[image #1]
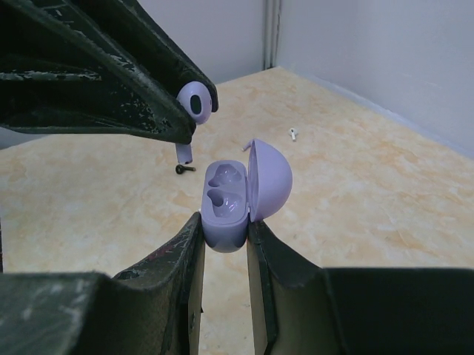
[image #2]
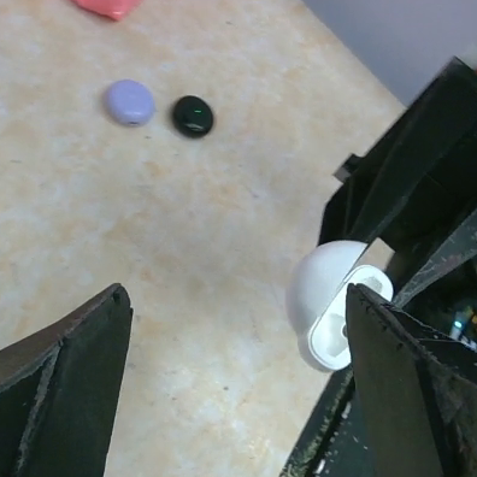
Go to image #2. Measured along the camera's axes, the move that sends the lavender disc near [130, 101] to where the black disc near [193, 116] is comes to 60 mm right, 7 mm down and 32 mm forward.
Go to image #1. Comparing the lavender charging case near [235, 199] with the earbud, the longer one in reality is the lavender charging case.
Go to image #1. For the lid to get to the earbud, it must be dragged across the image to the left.
